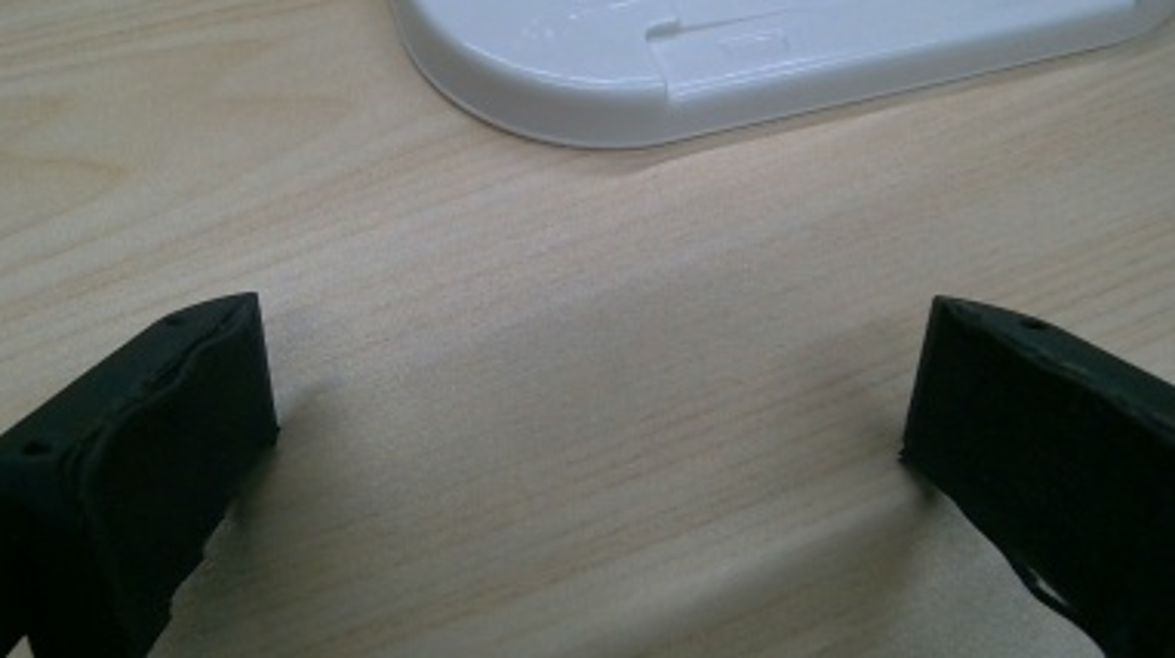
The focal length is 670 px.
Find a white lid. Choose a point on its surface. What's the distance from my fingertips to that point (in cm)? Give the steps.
Where the fingertips would meet: at (586, 333), depth ≈ 11.4 cm
White lid: at (736, 13), depth ≈ 12.1 cm
Ahead = object depth − fingertip depth = 12.1 − 11.4 = 0.7 cm
Right of the fingertips ≈ 2.8 cm
Down from the fingertips ≈ -5.8 cm
Distance = √(ahead² + right² + down²) = √(0.7² + 2.8² + (-5.8)²) = 6.5 cm
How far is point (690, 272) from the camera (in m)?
0.110
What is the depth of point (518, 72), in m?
0.113
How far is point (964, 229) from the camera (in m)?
0.113
